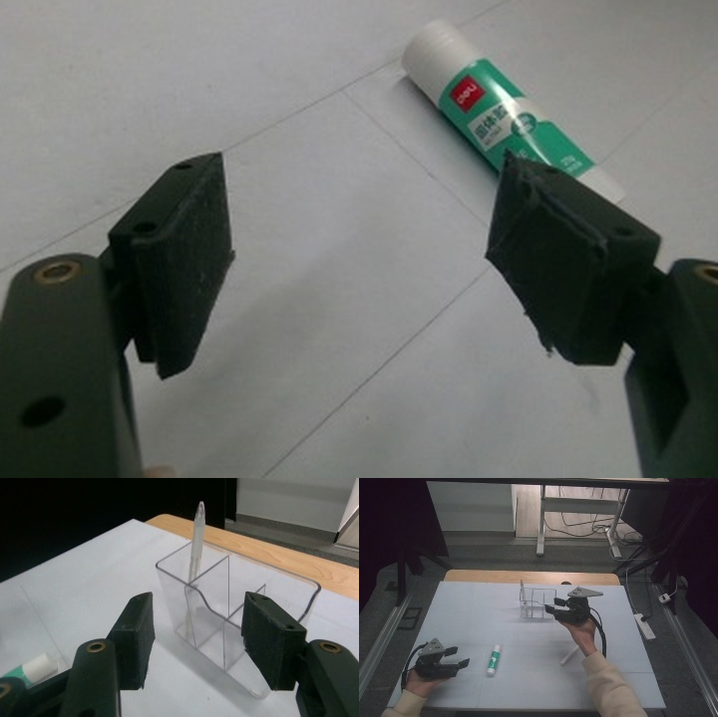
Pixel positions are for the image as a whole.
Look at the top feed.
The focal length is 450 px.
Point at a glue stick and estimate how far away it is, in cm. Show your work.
Position in the image: (503, 110)
Endpoints: (473, 145), (522, 96)
Span in pixels = sqrt((522 - 473)**2 + (145 - 96)**2) = 69 px
Real span ~ 2.4 cm
Depth = focal length * real span / span in pixels = 450 * 2.4 / 69 = 15.7 cm
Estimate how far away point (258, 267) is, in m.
0.14
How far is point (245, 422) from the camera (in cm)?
11.9
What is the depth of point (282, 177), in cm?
16.0
